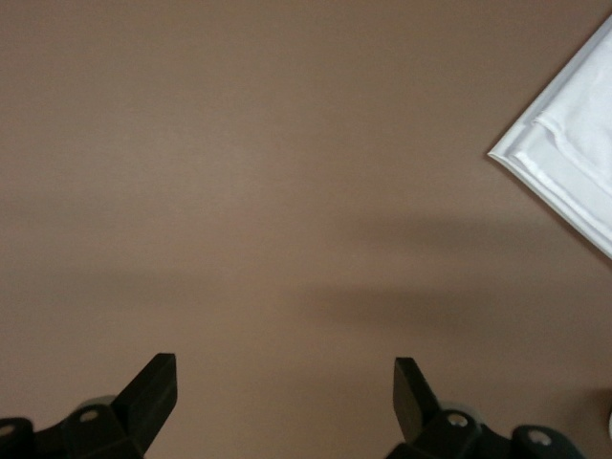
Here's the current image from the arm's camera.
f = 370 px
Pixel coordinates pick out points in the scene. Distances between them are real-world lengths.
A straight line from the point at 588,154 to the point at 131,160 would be 48.5 centimetres long.
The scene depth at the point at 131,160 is 39.1 centimetres.
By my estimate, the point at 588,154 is 39.0 centimetres from the camera.
